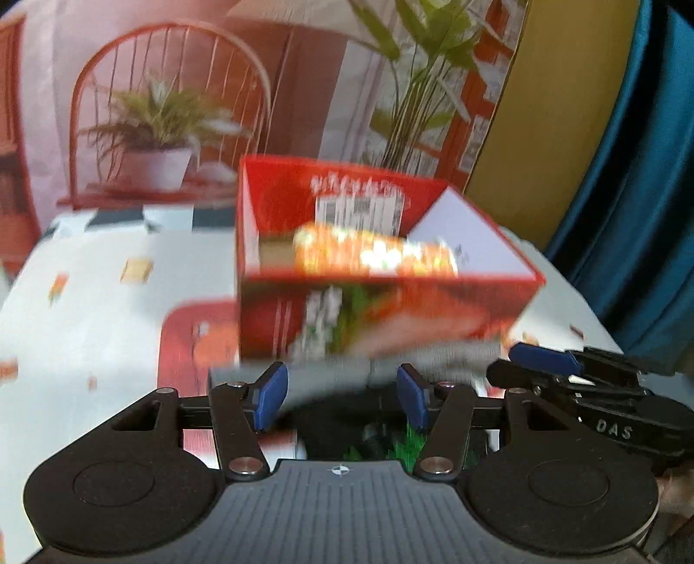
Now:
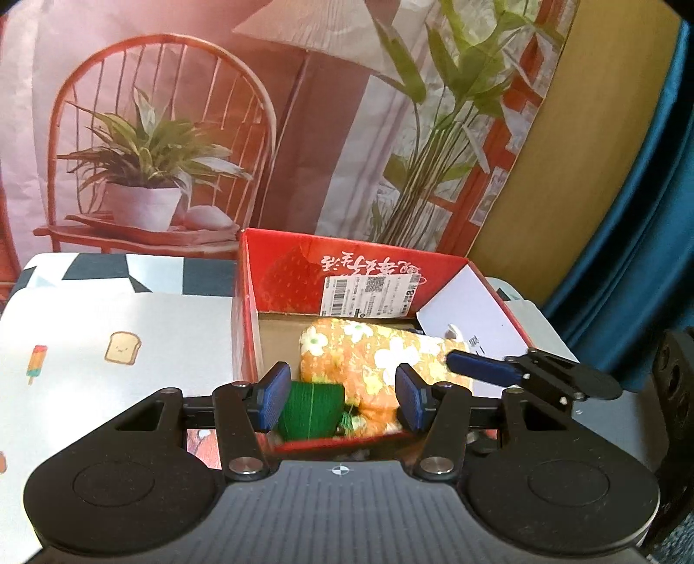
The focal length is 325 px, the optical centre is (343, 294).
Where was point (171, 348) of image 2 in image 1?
[181, 265]
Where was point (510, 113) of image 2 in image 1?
[483, 65]
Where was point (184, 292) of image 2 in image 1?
[194, 228]
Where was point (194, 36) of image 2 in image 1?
[195, 20]
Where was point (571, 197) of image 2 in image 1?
[554, 140]
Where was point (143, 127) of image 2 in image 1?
[155, 99]
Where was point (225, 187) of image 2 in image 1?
[229, 146]
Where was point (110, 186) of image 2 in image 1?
[127, 154]
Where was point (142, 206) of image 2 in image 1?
[156, 168]
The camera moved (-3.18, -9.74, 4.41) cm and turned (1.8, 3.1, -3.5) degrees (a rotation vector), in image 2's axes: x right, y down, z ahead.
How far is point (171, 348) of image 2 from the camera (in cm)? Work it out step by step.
In image 1: (181, 265)
Lens distortion: too large to triangulate
Estimated depth ≈ 32.1 cm
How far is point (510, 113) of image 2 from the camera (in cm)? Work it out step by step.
In image 1: (483, 65)
Lens distortion: too large to triangulate
Estimated depth ≈ 52.0 cm
